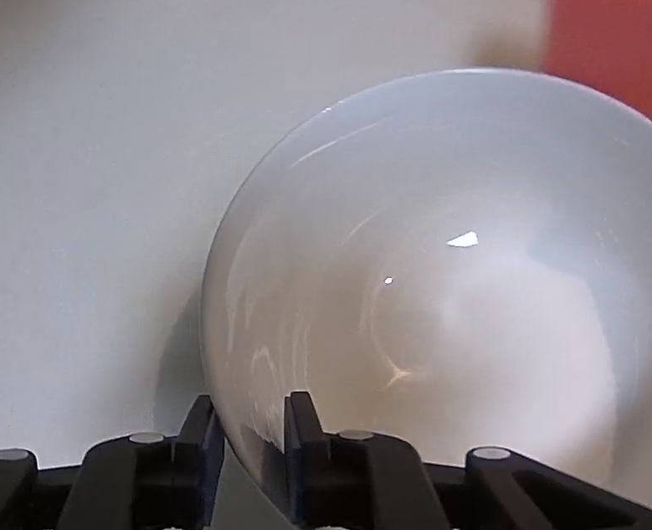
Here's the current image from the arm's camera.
Operator: Find which of pixel (64,256) and pixel (440,60) lies farther from the camera.
Robot: Pixel (440,60).
Operator: i need the depth for pixel (39,136)
Robot: About 0.304 meters.
Operator: Kindly provide the distance between pixel (340,331) and pixel (64,256).
Robot: About 0.137 meters.
Operator: How far is pixel (127,399) from where the picture was taken?
Robot: About 0.222 meters.
Operator: What is the distance between the camera and pixel (339,495)?
Robot: About 0.098 meters.
Operator: At what distance from the camera does pixel (340,331) appear?
Robot: About 0.195 meters.
Operator: Tell me the distance between pixel (339,495) and pixel (127,399).
Robot: About 0.146 meters.
Operator: Give me the range from the camera to pixel (362,285).
Robot: About 0.199 meters.
